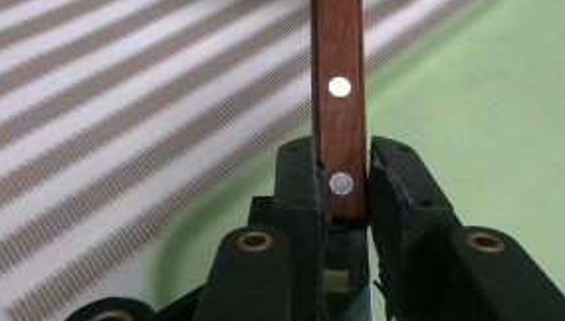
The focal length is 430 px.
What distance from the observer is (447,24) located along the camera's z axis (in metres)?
0.212

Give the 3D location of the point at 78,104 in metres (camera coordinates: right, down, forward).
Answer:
(-0.086, -0.024, 0.186)

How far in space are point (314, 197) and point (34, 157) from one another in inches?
5.55

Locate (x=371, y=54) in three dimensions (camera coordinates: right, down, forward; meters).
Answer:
(0.045, -0.053, 0.212)

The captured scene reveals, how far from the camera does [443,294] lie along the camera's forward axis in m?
0.076

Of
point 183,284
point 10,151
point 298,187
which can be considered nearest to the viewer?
point 298,187

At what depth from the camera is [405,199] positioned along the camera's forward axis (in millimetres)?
77

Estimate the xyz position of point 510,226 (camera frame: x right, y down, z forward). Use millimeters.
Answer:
(96, 28, 175)

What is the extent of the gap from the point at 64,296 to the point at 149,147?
62mm

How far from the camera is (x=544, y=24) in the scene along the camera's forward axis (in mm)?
233

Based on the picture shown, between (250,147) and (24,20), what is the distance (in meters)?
0.123

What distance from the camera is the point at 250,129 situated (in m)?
0.187

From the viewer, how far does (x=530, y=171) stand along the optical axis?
188 millimetres

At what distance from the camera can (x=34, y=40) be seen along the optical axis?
19.9 cm

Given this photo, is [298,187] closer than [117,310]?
No

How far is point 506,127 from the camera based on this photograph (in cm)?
19.8

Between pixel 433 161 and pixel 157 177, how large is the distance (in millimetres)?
116

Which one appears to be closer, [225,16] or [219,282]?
[219,282]

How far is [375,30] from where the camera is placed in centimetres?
22.0

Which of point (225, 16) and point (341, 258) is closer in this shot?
point (341, 258)

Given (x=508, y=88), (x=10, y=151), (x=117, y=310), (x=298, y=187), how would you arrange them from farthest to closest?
(x=508, y=88) → (x=10, y=151) → (x=298, y=187) → (x=117, y=310)

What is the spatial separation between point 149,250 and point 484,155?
0.147 m

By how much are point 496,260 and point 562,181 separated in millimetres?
155
